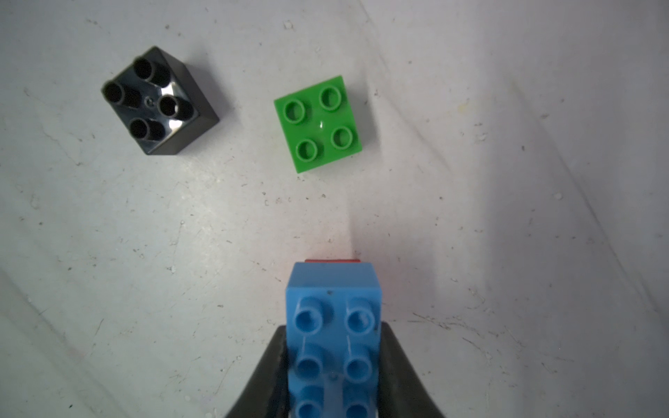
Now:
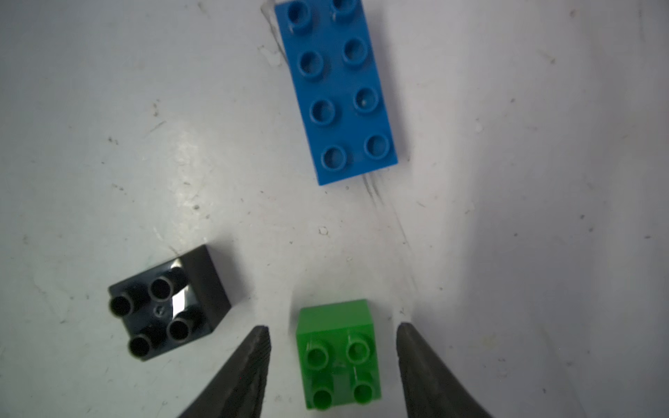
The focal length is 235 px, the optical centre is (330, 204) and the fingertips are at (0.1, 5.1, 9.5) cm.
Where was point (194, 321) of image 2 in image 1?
[183, 105]
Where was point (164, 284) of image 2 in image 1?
[146, 64]
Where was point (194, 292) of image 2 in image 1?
[180, 86]
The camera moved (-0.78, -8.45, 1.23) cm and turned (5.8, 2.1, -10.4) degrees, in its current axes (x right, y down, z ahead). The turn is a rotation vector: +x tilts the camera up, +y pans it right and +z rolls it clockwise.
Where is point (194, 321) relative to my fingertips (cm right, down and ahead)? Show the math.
Match in image 1: (183, 105)
Lens distortion: small
Corrected for the turn = (183, 105) rotated by (-5.8, -2.1, 10.4) degrees = (195, 105)
Parallax in y = 105 - 321 = -216 px
Pixels from centre = 105 - 204 = -99 px
Depth = (focal length * move down - pixels from centre * move ahead) / parallax = (235 * (-8.45) - (-99) * 1.23) / (-216) = (-1985.75 - (-121.77)) / (-216) = -1863.98 / (-216) = 8.6 cm
Right of the camera: about -5.0 cm
Down from the camera: about 4.0 cm
Offset = (right, down, depth) - fingertips = (-5.0, 4.0, 8.6) - (0.1, 5.1, 9.5) = (-5.1, -1.1, -0.9) cm
If I closed now, would that point be between the fingertips? no
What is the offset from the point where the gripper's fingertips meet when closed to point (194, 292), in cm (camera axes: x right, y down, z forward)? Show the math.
Match in image 1: (180, 86)
Lens distortion: small
Corrected for the turn = (180, 86) rotated by (-5.8, -2.1, 10.4) degrees = (197, 87)
Parallax in y = 87 - 292 = -205 px
Pixels from centre = 87 - 204 = -117 px
Depth = (focal length * move down - pixels from centre * move ahead) / parallax = (235 * (-8.45) - (-117) * 1.23) / (-205) = (-1985.75 - (-143.91)) / (-205) = -1841.84 / (-205) = 9.0 cm
Right of the camera: about -5.2 cm
Down from the camera: about 3.1 cm
Offset = (right, down, depth) - fingertips = (-5.2, 3.1, 9.0) - (0.1, 5.1, 9.5) = (-5.3, -2.0, -0.5) cm
If I closed now, would that point be between the fingertips? no
